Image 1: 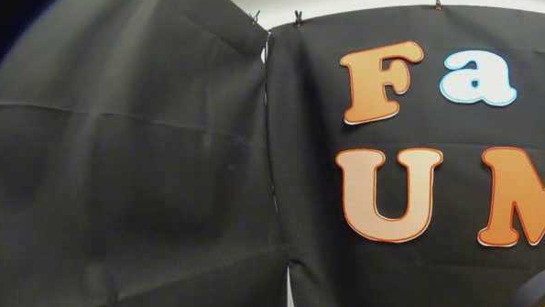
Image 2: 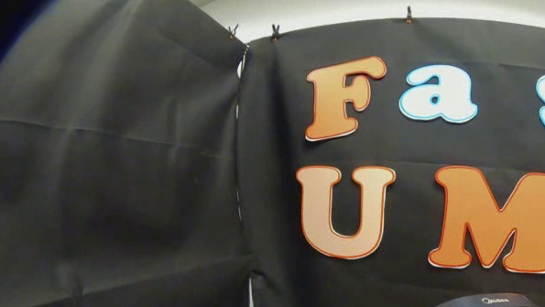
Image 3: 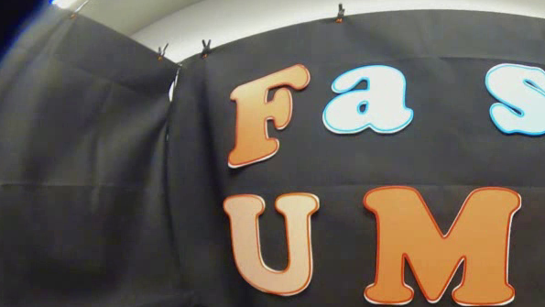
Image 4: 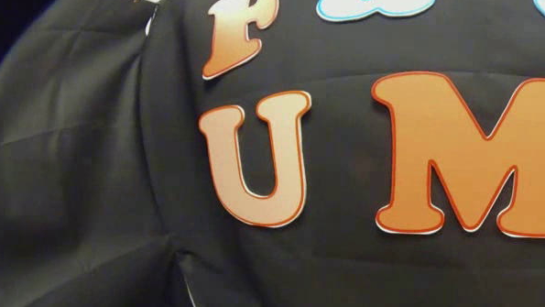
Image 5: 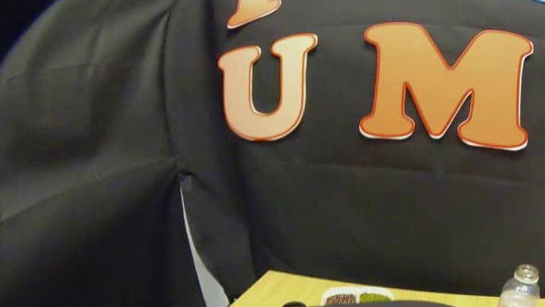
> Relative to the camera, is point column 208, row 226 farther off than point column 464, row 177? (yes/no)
yes
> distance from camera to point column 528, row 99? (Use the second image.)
about 60.7 centimeters
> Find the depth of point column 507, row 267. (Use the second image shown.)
about 51.5 centimeters
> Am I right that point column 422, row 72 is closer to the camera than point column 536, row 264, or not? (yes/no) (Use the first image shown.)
no
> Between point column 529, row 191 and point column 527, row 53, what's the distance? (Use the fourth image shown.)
about 27.9 centimeters
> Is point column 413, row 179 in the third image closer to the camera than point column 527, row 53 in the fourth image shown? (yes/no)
no
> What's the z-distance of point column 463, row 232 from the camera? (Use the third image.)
about 50.6 centimeters
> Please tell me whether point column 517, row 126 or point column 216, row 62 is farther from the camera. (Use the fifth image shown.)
point column 216, row 62
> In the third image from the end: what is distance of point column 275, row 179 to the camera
about 80.3 centimeters
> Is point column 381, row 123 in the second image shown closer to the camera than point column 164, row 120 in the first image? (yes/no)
no
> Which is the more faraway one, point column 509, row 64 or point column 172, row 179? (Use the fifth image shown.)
point column 172, row 179
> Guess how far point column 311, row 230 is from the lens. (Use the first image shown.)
about 95.8 centimeters
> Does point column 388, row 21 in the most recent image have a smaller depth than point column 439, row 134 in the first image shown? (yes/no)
yes
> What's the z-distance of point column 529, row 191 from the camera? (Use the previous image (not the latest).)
about 32.6 centimeters
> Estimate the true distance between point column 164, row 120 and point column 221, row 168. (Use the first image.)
about 23.8 centimeters
